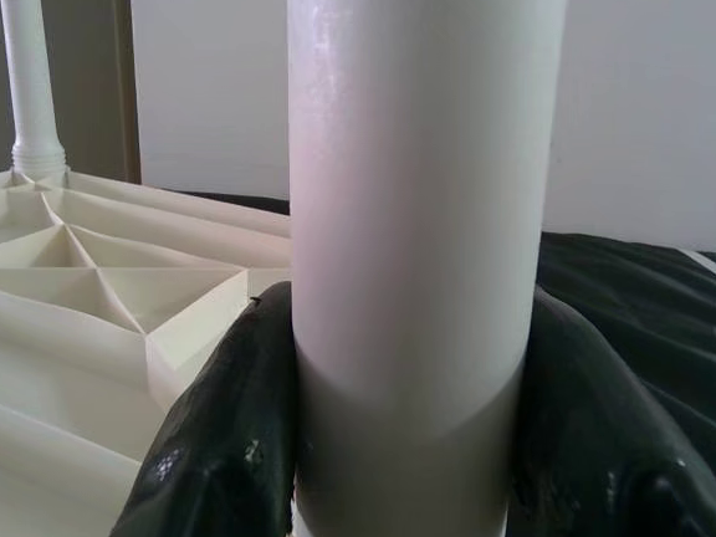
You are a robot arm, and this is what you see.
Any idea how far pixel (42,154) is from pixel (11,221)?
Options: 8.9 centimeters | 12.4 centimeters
12.4 centimeters
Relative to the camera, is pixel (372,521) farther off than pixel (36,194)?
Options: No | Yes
No
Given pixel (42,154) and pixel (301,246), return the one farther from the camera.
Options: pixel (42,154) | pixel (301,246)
pixel (42,154)
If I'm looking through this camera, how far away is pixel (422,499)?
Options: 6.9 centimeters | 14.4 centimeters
6.9 centimeters
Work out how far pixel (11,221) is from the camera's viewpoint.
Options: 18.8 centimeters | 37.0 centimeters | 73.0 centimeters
37.0 centimeters
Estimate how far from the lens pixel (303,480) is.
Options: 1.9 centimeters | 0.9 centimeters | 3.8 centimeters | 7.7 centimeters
7.7 centimeters
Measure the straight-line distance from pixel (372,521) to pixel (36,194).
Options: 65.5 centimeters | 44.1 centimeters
44.1 centimeters
